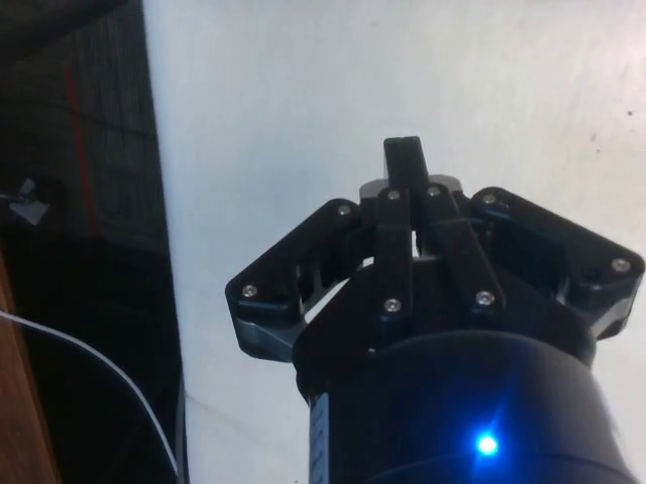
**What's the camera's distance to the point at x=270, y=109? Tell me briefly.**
0.410 m from the camera.

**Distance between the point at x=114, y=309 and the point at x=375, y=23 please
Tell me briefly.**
Roughly 1.539 m.

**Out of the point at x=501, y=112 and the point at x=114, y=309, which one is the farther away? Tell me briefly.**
The point at x=114, y=309, by depth.

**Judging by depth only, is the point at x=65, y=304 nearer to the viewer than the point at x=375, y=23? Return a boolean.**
false

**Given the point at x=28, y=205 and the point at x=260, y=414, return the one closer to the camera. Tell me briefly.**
the point at x=260, y=414

